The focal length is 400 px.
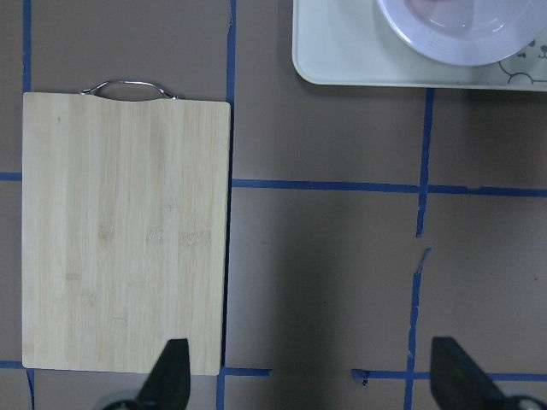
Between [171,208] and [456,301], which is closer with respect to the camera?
[171,208]

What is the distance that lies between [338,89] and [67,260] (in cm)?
38.0

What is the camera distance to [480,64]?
46.2 cm

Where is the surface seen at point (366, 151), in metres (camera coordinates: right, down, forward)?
(0.107, -0.064, 0.478)

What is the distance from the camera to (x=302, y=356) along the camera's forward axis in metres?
0.498

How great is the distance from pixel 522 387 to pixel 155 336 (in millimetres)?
470

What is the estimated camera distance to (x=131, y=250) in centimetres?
46.7

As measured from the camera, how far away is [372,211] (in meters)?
0.483

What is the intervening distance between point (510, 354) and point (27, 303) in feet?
1.972

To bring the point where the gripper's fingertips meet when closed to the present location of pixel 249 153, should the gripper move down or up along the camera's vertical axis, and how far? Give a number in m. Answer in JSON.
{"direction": "up", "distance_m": 0.120}

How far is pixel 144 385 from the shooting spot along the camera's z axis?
114 mm

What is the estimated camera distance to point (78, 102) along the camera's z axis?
17.77 inches

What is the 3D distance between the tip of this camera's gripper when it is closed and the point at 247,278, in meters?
0.334

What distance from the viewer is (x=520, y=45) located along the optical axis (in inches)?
18.26

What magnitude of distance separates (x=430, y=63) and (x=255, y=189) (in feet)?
0.842

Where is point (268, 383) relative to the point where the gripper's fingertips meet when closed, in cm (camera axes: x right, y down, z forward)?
(-2.3, 16.9, 33.9)

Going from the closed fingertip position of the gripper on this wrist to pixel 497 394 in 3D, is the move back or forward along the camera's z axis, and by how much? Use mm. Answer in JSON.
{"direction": "back", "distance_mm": 49}

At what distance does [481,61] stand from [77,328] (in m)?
0.576

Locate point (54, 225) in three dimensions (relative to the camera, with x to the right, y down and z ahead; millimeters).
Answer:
(-261, 24, 462)

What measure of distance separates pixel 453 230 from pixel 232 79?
1.069 feet

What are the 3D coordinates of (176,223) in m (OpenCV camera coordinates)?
(-0.119, 0.023, 0.466)

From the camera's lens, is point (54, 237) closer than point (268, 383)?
Yes

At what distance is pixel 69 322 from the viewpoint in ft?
1.544

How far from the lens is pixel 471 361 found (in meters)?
0.125
